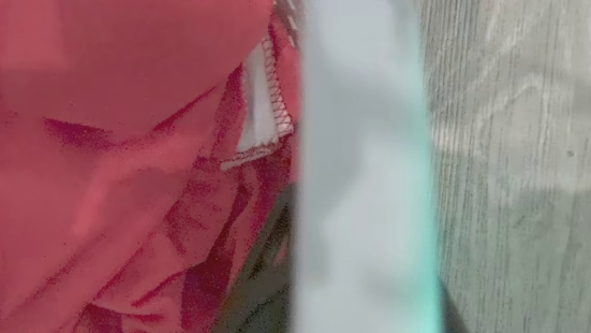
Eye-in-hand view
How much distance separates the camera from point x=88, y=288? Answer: That's 145 millimetres.
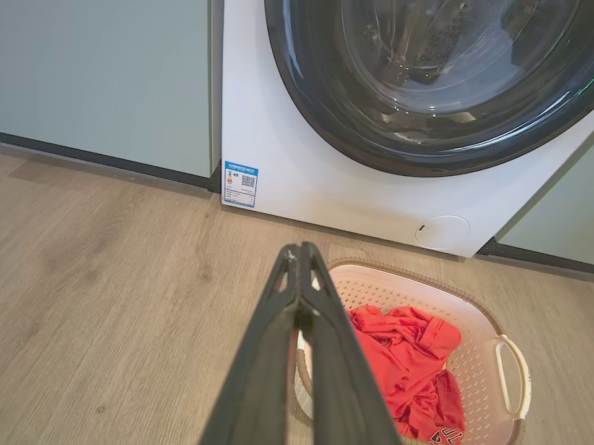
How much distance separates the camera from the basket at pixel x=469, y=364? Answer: That's 463 millimetres.
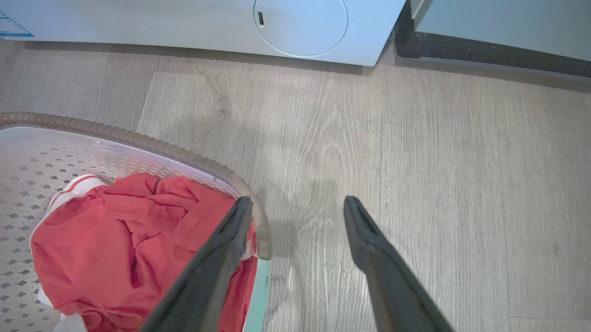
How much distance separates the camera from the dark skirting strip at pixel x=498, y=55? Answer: That's 300 millimetres.
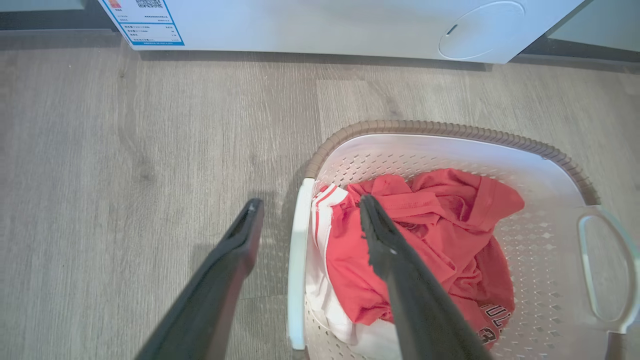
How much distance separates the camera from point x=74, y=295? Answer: That's 270 millimetres.
